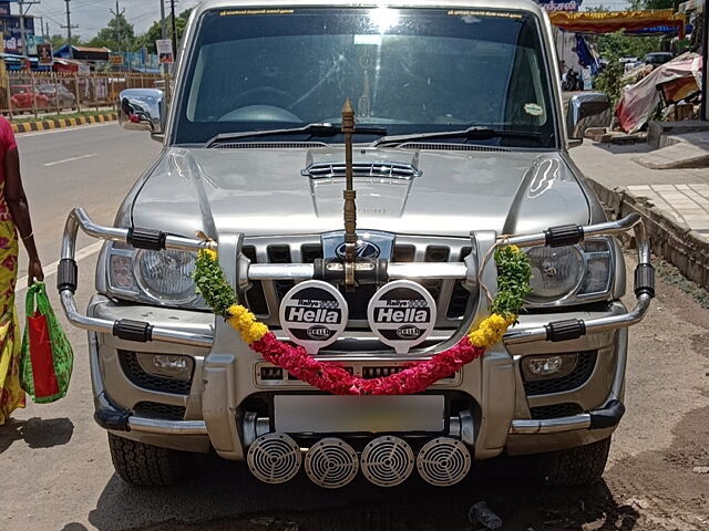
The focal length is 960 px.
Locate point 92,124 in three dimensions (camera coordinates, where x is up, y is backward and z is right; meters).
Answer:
(4.90, -33.22, -9.09)

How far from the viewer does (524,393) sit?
315 cm

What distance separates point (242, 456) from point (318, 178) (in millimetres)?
1082

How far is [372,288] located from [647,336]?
3.65m

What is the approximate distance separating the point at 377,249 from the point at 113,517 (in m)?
1.55

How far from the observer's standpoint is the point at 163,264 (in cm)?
329

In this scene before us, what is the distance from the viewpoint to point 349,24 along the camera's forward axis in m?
4.53

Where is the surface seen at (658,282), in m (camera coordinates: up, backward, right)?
(-0.14, -7.53, 2.39)

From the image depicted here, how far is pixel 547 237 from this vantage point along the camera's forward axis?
3059mm

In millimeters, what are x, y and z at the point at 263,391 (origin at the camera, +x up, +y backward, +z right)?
(-405, -3082, -294)

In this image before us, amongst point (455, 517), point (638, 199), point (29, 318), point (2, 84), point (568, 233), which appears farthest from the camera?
point (2, 84)

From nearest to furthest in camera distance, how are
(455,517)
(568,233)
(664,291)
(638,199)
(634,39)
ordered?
1. (568,233)
2. (455,517)
3. (664,291)
4. (638,199)
5. (634,39)

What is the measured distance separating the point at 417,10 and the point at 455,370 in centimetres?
223

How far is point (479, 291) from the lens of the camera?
9.96ft

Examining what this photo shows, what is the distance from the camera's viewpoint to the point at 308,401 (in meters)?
3.12

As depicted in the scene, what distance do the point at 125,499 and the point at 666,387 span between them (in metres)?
2.98

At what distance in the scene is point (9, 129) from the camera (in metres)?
4.51

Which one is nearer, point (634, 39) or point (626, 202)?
point (626, 202)

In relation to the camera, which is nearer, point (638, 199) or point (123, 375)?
point (123, 375)

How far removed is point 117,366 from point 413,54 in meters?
2.11

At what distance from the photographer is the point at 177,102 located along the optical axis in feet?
14.7

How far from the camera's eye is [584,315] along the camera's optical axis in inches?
126

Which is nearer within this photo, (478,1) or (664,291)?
(478,1)
